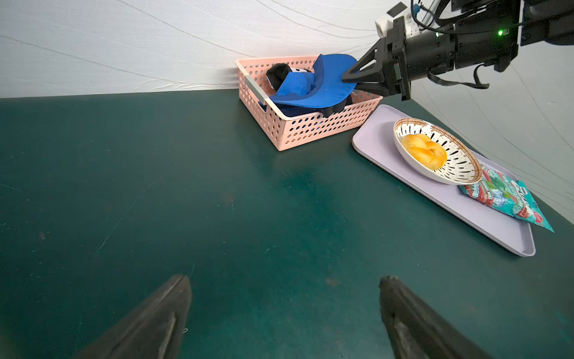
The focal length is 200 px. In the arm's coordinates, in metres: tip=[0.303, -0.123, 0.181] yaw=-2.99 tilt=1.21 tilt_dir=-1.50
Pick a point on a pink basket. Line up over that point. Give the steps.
Pink basket: at (290, 132)
Spot straight below the gripper: (251, 333)
Offset right in the image ≈ 0.037 m
Offset up in the image ≈ 0.277 m
Image right, in the arm's axes = (cos(yaw), sin(yaw)) = (cos(-2.99), sin(-2.99)) = (-0.989, -0.151)
Image up, in the arm's axes = (-sin(yaw), cos(yaw)) = (0.151, -0.989)
Move = offset right * image right + offset up * image up = 0.037 * (-0.989, -0.151) + 0.277 * (0.151, -0.989) = (0.005, -0.280) m
Target = tip + move = (0.303, -0.123) + (0.005, -0.280) = (0.308, -0.403) m
Distance to move = sqrt(0.005^2 + (-0.280)^2) = 0.280 m
Already lined up (within 0.02 m)? 0.280 >= 0.02, so no
